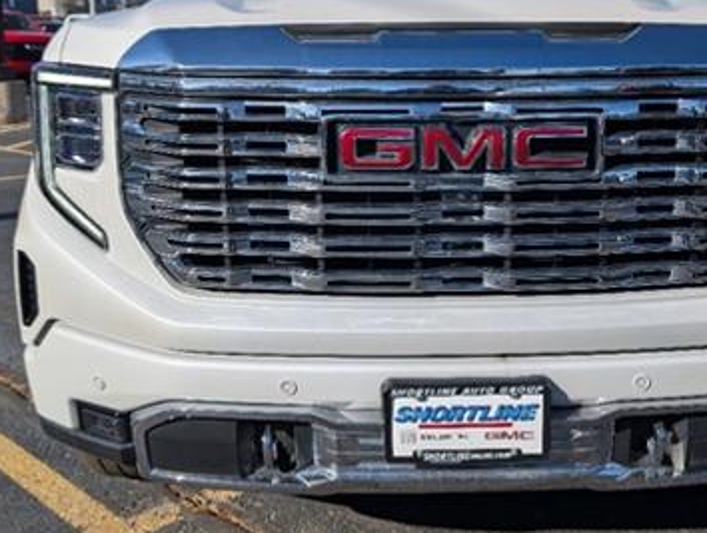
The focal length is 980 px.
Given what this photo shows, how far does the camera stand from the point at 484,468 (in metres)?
2.31

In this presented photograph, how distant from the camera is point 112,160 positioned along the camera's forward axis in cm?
242

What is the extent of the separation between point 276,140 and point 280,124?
0.12 ft

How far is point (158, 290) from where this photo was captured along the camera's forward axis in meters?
2.40

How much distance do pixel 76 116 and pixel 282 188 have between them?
0.57 meters

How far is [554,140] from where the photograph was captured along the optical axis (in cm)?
222

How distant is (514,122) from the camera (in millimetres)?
2212

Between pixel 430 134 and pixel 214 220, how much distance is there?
55cm

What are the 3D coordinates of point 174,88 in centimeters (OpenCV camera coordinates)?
(-41, -41, 230)

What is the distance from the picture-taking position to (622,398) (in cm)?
224

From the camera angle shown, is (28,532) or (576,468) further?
(28,532)

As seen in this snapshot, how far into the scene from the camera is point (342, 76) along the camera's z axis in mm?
2215

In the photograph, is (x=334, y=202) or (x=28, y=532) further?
(x=28, y=532)

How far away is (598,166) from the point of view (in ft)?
7.35

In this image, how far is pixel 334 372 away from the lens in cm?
225

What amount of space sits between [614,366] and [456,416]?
38cm

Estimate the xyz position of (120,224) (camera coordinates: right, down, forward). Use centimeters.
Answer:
(-55, -10, 243)

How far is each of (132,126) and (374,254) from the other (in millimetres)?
649

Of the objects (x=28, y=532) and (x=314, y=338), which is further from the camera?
(x=28, y=532)

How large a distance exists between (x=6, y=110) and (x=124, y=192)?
44.0 feet

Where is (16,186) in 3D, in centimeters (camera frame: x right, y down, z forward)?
(-296, -72, 902)
